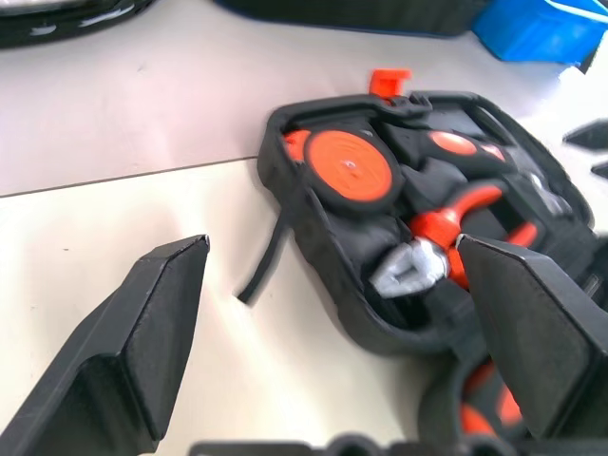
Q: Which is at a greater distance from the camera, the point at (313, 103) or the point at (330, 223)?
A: The point at (313, 103).
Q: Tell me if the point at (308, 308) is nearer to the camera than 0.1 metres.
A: No.
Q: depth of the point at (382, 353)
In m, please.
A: 0.159 metres.
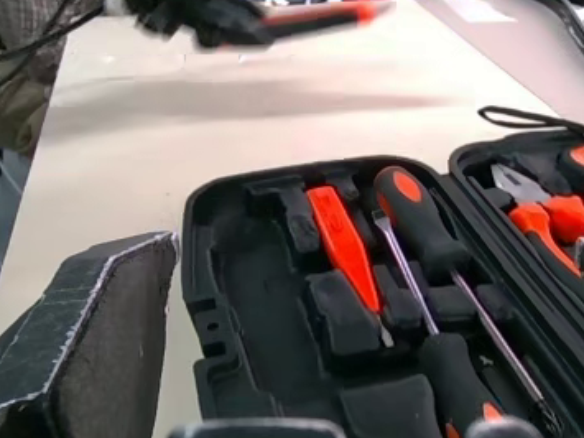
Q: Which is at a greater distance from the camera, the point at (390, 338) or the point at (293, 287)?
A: The point at (293, 287).
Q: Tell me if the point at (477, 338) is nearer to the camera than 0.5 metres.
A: Yes.
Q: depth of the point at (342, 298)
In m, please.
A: 0.278 metres.
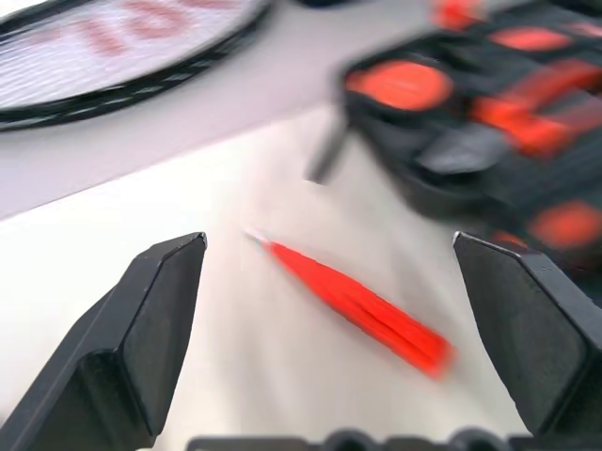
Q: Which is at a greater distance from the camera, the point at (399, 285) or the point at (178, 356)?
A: The point at (399, 285).
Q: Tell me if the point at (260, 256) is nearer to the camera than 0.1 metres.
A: No.
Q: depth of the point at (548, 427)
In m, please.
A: 0.066 metres.
